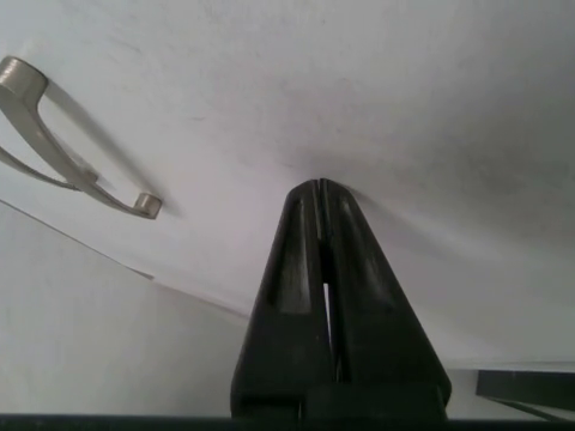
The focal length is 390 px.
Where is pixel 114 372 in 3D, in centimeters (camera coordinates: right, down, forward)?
(-35.3, 32.0, 79.2)

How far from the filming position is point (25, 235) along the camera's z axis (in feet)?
3.041

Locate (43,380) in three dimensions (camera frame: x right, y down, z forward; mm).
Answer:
(-505, 341, 805)

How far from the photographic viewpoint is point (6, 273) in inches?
35.35

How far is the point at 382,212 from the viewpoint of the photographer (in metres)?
0.173

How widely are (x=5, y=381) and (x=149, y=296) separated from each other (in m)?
0.343

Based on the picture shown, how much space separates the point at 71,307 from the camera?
0.849m

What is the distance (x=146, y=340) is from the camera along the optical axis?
0.801 meters

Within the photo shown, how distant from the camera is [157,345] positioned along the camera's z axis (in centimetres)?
79.7

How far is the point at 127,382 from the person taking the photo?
78.3 cm

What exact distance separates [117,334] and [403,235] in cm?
78.7

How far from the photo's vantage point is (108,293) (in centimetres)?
85.1

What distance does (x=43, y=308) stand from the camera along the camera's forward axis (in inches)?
33.69

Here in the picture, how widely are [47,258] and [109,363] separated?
0.974ft

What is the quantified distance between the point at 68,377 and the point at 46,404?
0.216ft

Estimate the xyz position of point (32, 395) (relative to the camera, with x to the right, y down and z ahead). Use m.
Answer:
(-0.524, 0.371, 0.800)
